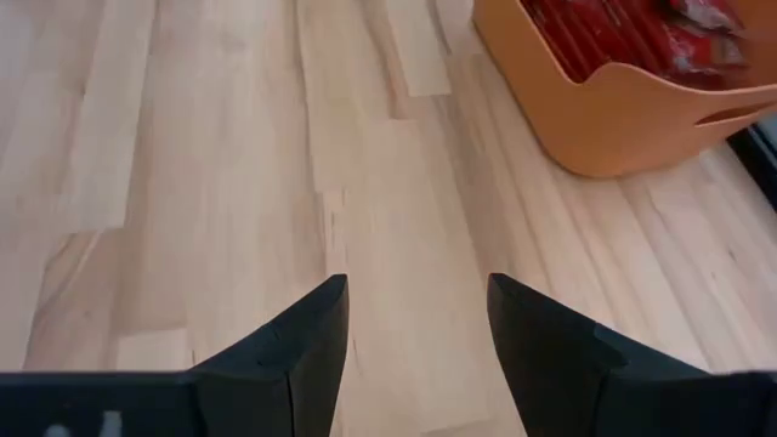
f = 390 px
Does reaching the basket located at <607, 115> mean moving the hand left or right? Right, no doubt.
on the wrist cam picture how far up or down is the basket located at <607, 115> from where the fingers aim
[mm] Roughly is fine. Moving 29 mm up aligns it.
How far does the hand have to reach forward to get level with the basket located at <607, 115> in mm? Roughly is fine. That'd be 178 mm.
